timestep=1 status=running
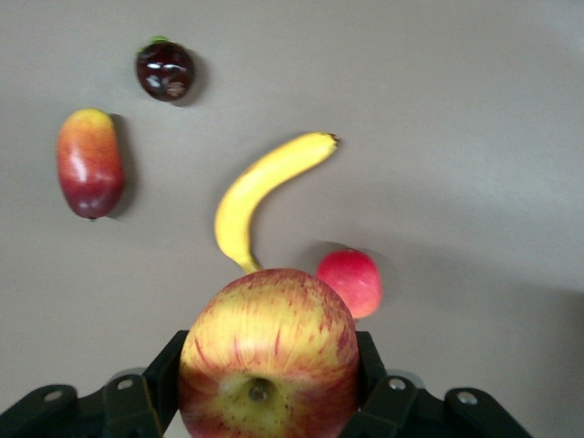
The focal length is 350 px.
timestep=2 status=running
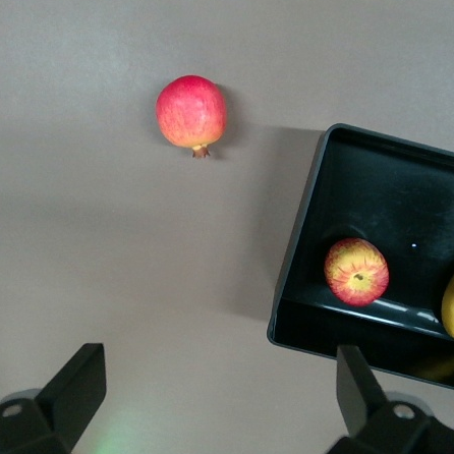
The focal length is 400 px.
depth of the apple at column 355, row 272 43.6 cm
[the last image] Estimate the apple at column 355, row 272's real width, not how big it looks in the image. 7.7 cm
